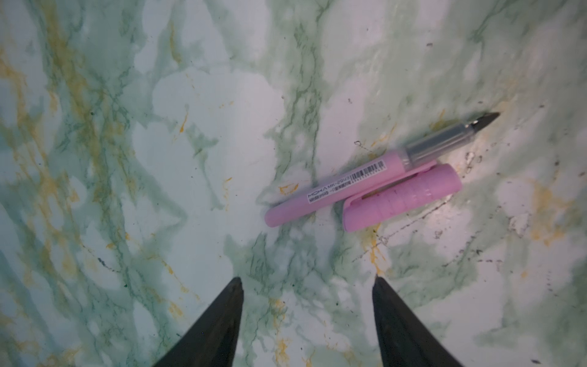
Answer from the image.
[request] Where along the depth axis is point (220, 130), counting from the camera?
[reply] Approximately 11.9 cm.
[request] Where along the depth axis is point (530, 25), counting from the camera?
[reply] Approximately 8.2 cm.
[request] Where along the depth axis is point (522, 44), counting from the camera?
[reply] Approximately 8.5 cm.
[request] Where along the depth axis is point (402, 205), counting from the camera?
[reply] Approximately 10.1 cm.
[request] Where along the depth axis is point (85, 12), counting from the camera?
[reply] Approximately 11.5 cm.
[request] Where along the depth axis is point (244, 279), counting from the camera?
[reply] Approximately 14.6 cm.
